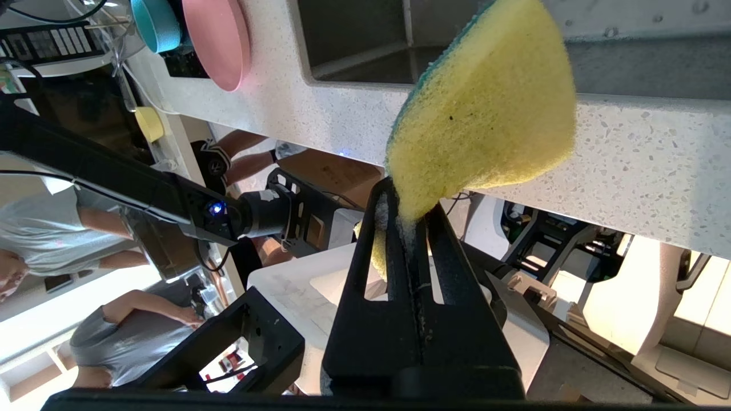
- range to pixel column 432, row 40: 59.2 centimetres
- distance from pixel column 683, row 44 to pixel column 432, row 40: 33.2 centimetres
- more remote of pixel column 74, row 48 and pixel column 681, row 89: pixel column 74, row 48
- farther from viewpoint pixel column 525, row 250 vs pixel column 254, row 103: pixel column 525, row 250
- pixel column 254, row 103 to pixel column 74, row 48 dist: 82.0 centimetres
- lens-to-pixel column 651, row 249 distance: 84.7 centimetres
